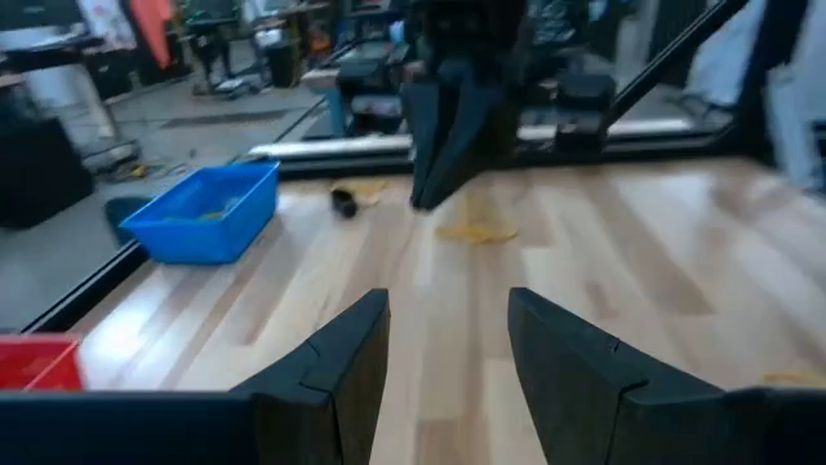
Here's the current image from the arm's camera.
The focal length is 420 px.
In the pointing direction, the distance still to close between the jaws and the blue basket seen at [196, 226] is 0.28 m.
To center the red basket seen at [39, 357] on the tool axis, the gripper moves 0.26 m left and 0.11 m down.
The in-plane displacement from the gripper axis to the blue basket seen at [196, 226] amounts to 0.22 m left and 0.07 m down.
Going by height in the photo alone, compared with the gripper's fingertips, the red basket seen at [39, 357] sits lower.
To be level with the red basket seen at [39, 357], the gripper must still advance 0.13 m.
